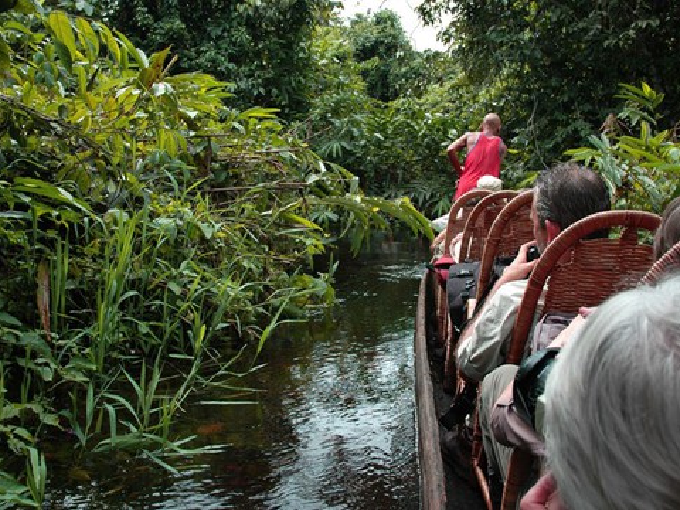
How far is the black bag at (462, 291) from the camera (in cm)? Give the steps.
Edge pixels: (465, 262), (456, 329)
Physical size ≈ 31.2 cm
Size in the image = sqrt((465 - 456)^2 + (329 - 262)^2) = 68 px
Focal length ≈ 770 px
Depth = focal length * physical size / size in the image = 770 * 31.2 / 68 = 353.3 cm
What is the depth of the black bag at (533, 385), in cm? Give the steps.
Edge pixels: (551, 347), (533, 429)
Physical size ≈ 16.0 cm
Size in the image = sqrt((551 - 533)^2 + (429 - 347)^2) = 84 px
Depth = focal length * physical size / size in the image = 770 * 16.0 / 84 = 146.7 cm
